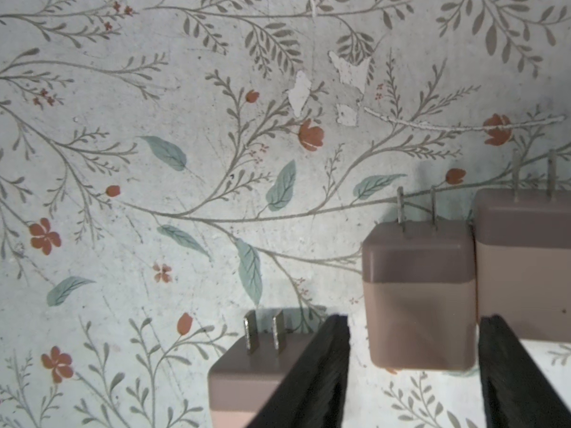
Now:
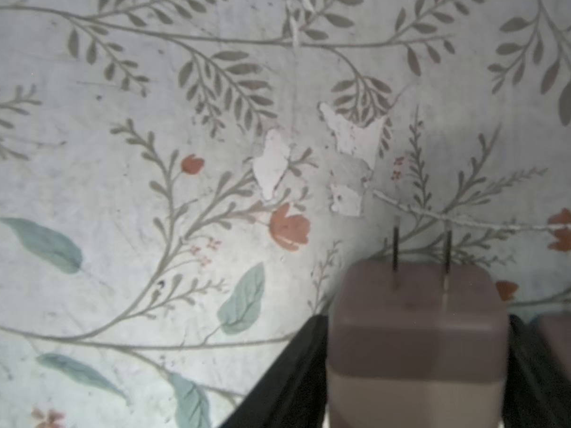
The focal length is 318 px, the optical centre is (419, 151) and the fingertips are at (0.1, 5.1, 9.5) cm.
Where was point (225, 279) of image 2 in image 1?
[270, 172]
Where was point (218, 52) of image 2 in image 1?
[268, 24]
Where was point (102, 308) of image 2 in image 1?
[196, 193]
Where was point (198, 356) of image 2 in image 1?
[253, 226]
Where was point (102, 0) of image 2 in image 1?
out of view
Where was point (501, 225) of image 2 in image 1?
[451, 127]
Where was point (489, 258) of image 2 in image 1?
[444, 152]
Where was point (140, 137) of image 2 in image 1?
[222, 80]
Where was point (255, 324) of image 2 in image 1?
[289, 203]
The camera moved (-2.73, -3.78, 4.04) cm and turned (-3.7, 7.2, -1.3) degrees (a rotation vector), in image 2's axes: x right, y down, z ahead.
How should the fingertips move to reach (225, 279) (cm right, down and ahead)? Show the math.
In image 1: (270, 172)
Lens distortion: small
Corrected for the turn = (270, 172) rotated by (3.7, -7.2, 1.3) degrees = (218, 148)
Shift in y = 148 - 279 = -131 px
Pixels from centre = 148 - 151 = -3 px
Depth = (focal length × move down - pixels from centre × move ahead) / shift = (318 × (-3.78) - (-3) × 4.04) / (-131) = (-1202.04 - (-12.12)) / (-131) = -1189.92 / (-131) = 9.1 cm
Right of the camera ≈ -5.6 cm
Down from the camera ≈ 3.4 cm
From the fingertips = (right, down, depth) - fingertips = (-5.6, 3.4, 9.1) - (0.1, 5.1, 9.5) = (-5.7, -1.7, -0.4) cm
Is that point where the fingertips would close? no
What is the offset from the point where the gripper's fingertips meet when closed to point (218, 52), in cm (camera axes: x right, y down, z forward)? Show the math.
In image 1: (268, 24)
Lens distortion: small, but non-square pixels can throw off triangulation
Estimated depth ≈ 8.8 cm
Right of the camera = (x - centre x) × depth / focal length = (218 - 419) × 8.8 / 318 = -5.6 cm
Down from the camera = (y - centre y) × depth / focal length = (52 - 151) × 8.8 / 318 = -2.7 cm
From the fingertips = (right, down, depth) - fingertips = (-5.6, -2.7, 8.8) - (0.1, 5.1, 9.5) = (-5.7, -7.8, -0.7) cm
Is that point where the fingertips would close? no
